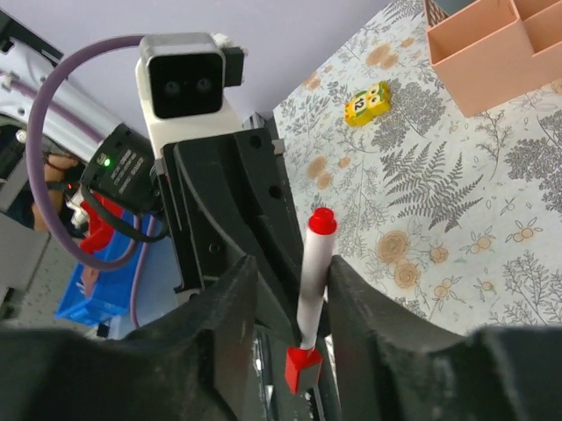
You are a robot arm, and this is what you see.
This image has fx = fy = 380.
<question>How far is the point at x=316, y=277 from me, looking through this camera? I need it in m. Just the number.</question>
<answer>0.132</answer>
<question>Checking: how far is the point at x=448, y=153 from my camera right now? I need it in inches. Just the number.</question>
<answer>16.9</answer>
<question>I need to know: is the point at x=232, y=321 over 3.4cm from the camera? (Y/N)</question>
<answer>Y</answer>
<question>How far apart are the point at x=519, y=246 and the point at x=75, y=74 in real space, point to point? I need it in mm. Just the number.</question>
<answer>798</answer>
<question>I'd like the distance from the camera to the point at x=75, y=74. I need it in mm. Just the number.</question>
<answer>749</answer>
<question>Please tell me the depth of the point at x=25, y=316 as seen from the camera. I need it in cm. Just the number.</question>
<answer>205.2</answer>
